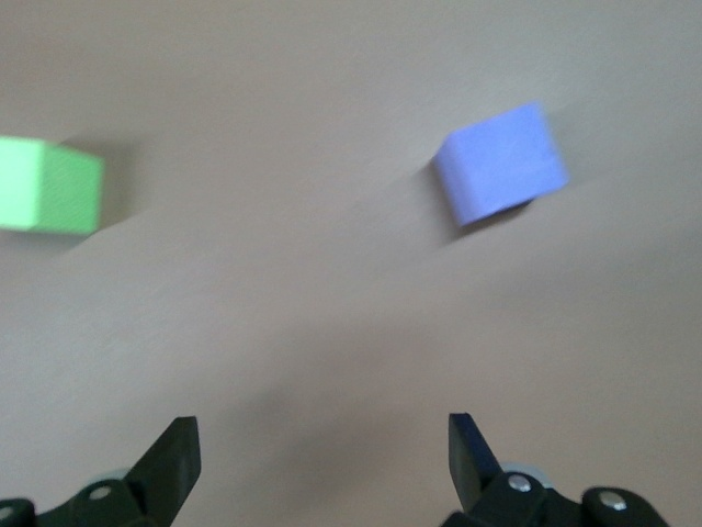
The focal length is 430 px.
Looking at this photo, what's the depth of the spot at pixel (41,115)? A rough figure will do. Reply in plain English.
Measured from the camera, the spot at pixel (41,115) is 36 cm away.
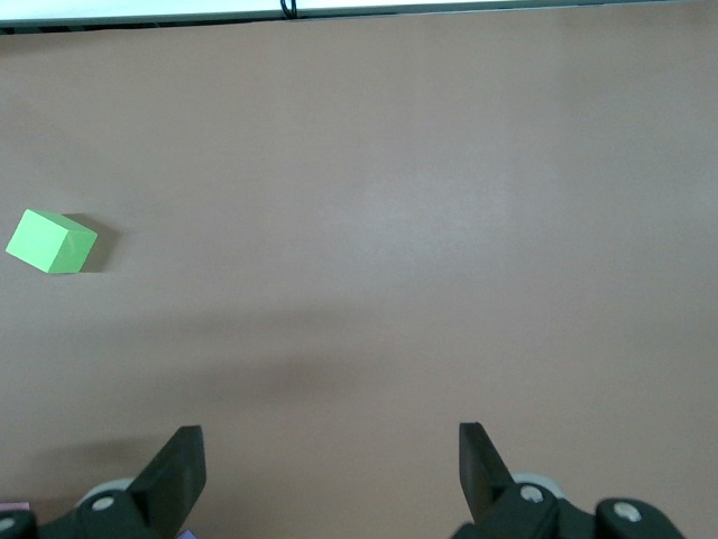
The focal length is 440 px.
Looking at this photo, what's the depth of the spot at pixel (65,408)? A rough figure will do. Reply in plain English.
Measured from the camera, the spot at pixel (65,408) is 60 cm away.
